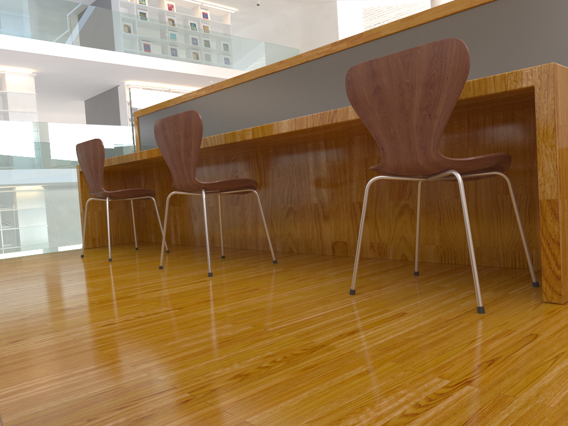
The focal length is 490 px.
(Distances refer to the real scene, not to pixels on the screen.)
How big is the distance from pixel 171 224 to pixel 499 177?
2353 millimetres

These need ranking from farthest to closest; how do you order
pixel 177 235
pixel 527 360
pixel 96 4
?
pixel 96 4 > pixel 177 235 > pixel 527 360

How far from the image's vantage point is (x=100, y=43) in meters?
8.65

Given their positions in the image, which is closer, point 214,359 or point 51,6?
point 214,359

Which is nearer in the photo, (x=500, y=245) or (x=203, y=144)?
(x=500, y=245)

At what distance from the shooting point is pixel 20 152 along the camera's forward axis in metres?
3.28

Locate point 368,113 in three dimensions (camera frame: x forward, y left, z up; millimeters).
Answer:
(1437, -245, 289)

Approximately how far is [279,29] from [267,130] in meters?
11.5

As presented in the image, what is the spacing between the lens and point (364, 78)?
4.66 ft

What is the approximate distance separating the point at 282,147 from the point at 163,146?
0.64 metres

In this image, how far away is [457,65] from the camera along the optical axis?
122cm

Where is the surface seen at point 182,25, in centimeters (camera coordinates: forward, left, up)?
(977, 202, 372)

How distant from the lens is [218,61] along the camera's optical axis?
1036 cm

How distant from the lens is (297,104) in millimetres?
2566

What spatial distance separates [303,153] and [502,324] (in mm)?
1544

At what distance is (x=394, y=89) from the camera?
4.42 ft

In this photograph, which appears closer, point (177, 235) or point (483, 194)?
point (483, 194)

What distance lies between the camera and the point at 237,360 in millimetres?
981

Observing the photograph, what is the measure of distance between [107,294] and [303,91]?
4.60 feet

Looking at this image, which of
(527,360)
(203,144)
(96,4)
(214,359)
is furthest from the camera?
(96,4)

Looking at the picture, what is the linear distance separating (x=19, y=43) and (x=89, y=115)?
3971 mm

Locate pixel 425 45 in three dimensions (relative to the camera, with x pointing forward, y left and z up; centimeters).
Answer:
(126, -36, 43)

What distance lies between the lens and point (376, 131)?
4.69 ft
